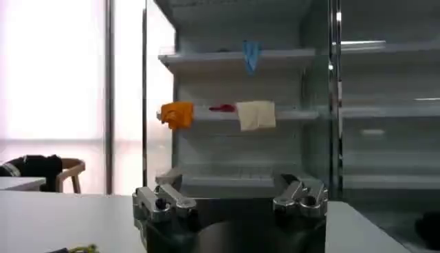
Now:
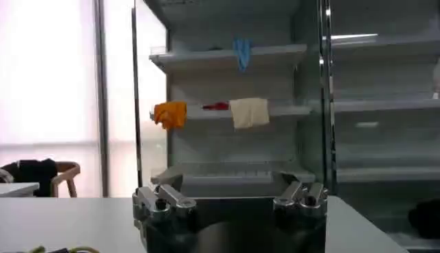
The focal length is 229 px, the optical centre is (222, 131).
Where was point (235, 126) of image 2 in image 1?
[241, 128]
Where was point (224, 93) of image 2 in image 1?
[231, 95]
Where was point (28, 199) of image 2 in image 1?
[35, 194]
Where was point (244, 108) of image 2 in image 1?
[251, 110]
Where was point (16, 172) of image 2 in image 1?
[22, 166]
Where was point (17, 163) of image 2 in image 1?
[24, 158]
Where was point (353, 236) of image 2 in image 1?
[362, 242]
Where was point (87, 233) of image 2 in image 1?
[94, 229]
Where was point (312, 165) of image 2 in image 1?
[318, 170]
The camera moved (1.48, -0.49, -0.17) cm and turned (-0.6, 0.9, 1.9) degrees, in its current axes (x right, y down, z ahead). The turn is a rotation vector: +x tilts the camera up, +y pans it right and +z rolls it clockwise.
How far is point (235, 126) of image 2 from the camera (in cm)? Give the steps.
In image 1: (241, 128)
Lens distortion: small
Corrected for the turn = (241, 128) rotated by (0.6, -0.9, -1.9) degrees = (237, 125)
Disparity in x = 237 - 235 = 2 px, too small to triangulate
Depth by eye ≈ 122.6 cm
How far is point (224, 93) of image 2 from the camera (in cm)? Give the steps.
In image 1: (231, 95)
Lens distortion: small
Corrected for the turn = (231, 95) rotated by (0.6, -0.9, -1.9) degrees = (226, 92)
Disparity in x = 226 - 224 = 2 px, too small to triangulate
Depth by eye ≈ 163.4 cm
